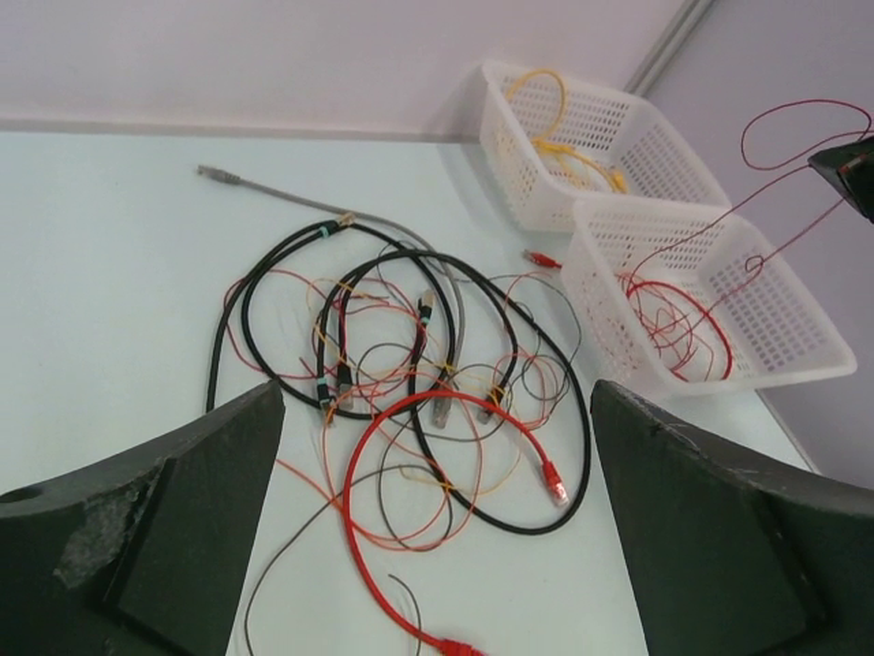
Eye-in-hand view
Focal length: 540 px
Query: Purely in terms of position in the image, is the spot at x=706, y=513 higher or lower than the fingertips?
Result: Lower.
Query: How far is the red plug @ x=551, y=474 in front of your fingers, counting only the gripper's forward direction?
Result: 138 millimeters.
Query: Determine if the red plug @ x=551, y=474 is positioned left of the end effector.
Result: No.
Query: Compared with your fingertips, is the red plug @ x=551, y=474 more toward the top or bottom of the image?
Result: Bottom.
